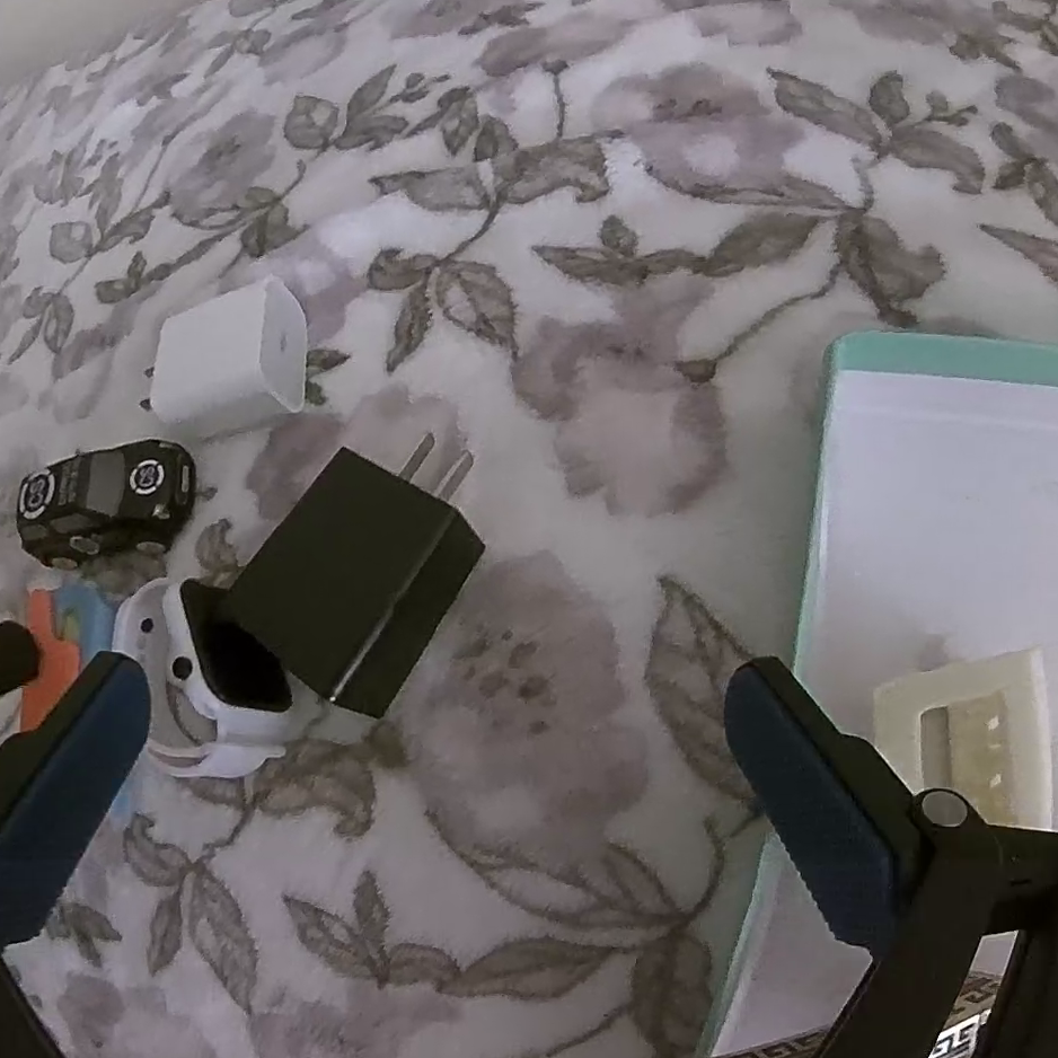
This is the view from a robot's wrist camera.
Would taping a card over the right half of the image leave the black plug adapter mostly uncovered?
yes

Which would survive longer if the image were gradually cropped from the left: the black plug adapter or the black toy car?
the black plug adapter

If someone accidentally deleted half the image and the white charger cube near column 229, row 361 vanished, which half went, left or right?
left

